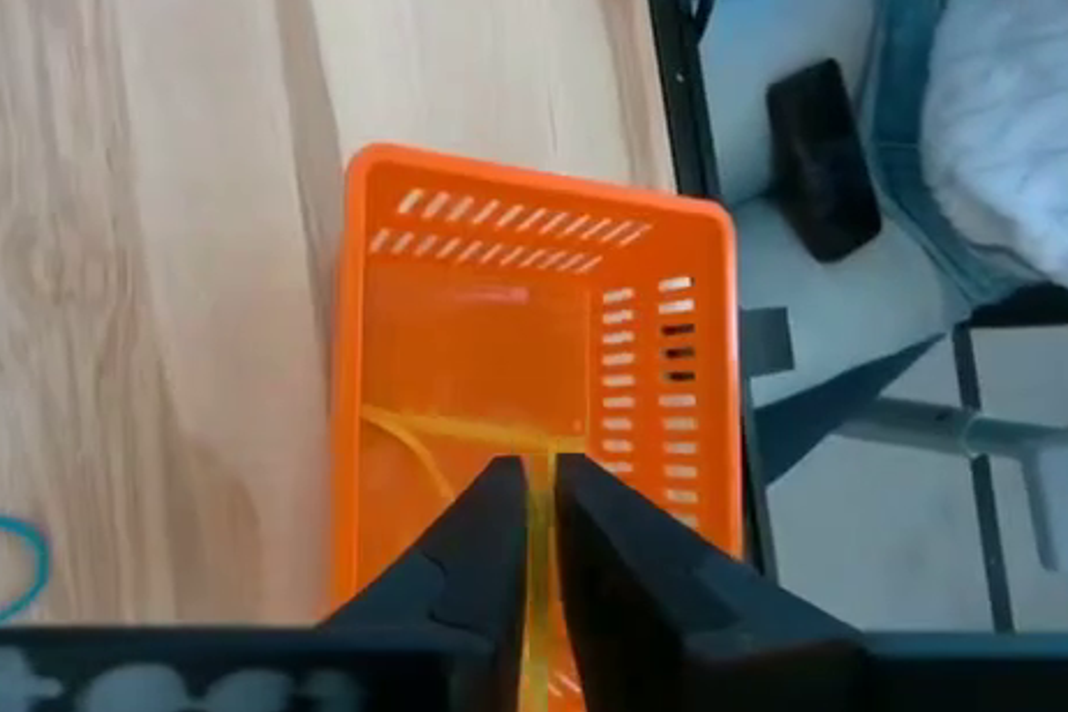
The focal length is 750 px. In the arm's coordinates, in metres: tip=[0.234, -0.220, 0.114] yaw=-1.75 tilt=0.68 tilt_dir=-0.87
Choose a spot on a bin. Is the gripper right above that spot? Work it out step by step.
Bin: at (532, 352)
Where the gripper would land: (323, 482)
Offset right in the image ~ 0.066 m
Offset up in the image ~ 0.043 m
Image right, in the arm's axes = (cos(yaw), sin(yaw)) = (cos(-1.75), sin(-1.75)) = (-0.178, -0.984)
Image up, in the arm's axes = (-sin(yaw), cos(yaw)) = (0.984, -0.178)
Move = offset right * image right + offset up * image up = 0.066 * (-0.178, -0.984) + 0.043 * (0.984, -0.178) = (0.031, -0.073) m
New position = tip + move = (0.234, -0.220) + (0.031, -0.073) = (0.265, -0.293) m
Distance to move = sqrt(0.031**2 + (-0.073)**2) = 0.079 m
Lined up (within 0.02 m)? 0.079 >= 0.02, so no
